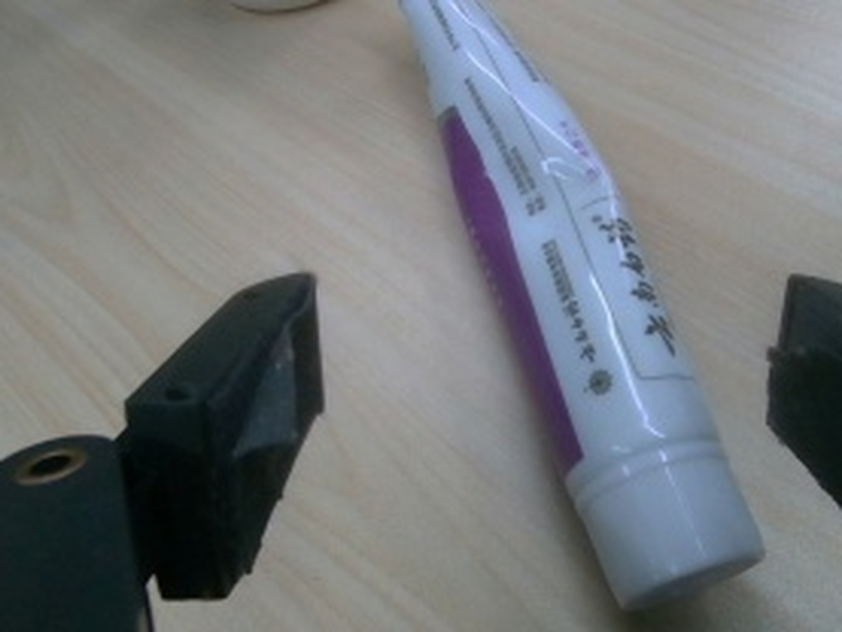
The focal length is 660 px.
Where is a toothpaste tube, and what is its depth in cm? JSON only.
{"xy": [655, 490], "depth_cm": 11.3}
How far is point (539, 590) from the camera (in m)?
0.129
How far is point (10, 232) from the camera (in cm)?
20.0
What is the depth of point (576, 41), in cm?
22.3
